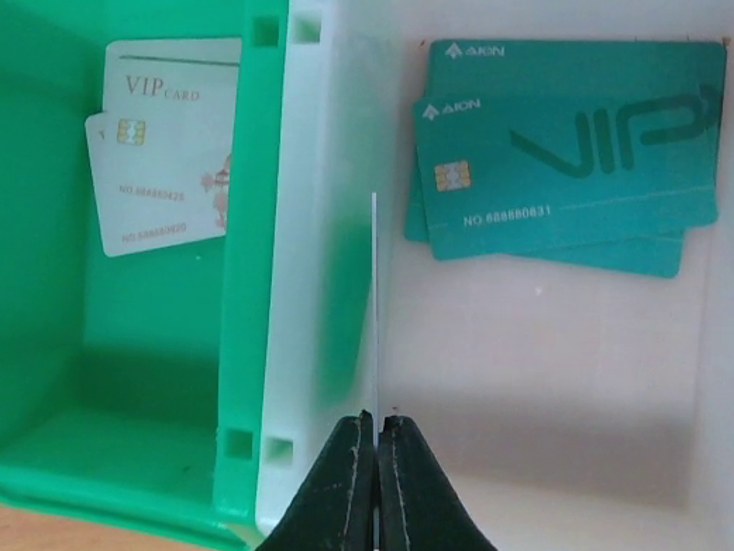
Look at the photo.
Camera distance of the point at (158, 250)? Report lengths in cm. Answer in JSON.
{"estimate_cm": 20.8}
Camera distance of the point at (114, 168)? Report lengths in cm. Answer in JSON.
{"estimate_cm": 20.5}
Camera distance of the point at (672, 68)? Report lengths in cm. Answer in JSON.
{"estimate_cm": 16.2}
Camera distance of the point at (83, 144)? Report lengths in cm. Answer in JSON.
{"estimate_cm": 20.7}
